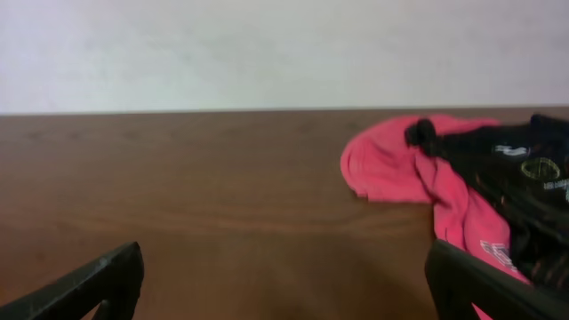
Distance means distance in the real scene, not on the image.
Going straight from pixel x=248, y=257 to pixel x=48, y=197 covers 0.305 meters.
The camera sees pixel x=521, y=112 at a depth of 0.553 meters.
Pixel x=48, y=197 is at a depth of 0.391 meters.
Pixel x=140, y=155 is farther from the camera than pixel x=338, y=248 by 0.179 meters.
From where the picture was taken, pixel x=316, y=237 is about 0.313 meters away.
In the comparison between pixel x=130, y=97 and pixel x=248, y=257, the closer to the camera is pixel x=248, y=257.
